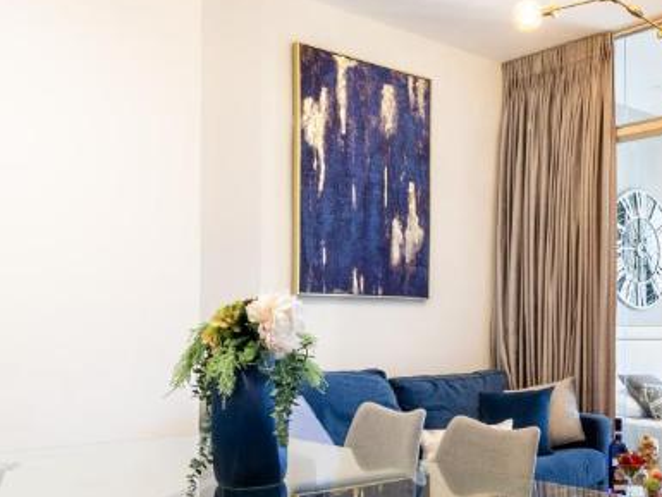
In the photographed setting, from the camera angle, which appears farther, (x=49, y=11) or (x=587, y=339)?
(x=587, y=339)

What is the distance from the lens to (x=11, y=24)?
10.9ft

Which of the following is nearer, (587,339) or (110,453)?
(110,453)

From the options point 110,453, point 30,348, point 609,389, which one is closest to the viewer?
point 110,453

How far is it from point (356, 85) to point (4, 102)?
1856mm

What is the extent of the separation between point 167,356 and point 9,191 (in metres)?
0.79

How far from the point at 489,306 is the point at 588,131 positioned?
4.11 ft

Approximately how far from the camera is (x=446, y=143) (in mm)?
4962

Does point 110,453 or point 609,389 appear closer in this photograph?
point 110,453

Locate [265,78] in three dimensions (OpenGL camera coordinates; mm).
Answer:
(-270, 829, -4381)

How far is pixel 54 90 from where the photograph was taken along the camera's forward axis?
11.1 feet

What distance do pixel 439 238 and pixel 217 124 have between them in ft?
4.59

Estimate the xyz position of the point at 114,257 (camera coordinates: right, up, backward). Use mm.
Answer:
(-770, -54, -3404)

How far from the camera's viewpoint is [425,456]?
338 centimetres

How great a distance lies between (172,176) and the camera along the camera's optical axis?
11.7 ft

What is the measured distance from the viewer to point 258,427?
6.64 feet

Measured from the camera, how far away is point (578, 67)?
475 centimetres

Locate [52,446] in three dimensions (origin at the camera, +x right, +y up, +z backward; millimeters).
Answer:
(-951, -727, -3191)

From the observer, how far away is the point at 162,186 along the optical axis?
3549mm

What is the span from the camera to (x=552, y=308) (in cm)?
468

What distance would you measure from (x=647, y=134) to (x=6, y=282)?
326cm

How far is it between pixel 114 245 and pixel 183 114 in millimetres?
616

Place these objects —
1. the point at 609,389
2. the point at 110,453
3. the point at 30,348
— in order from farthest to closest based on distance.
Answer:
the point at 609,389, the point at 30,348, the point at 110,453
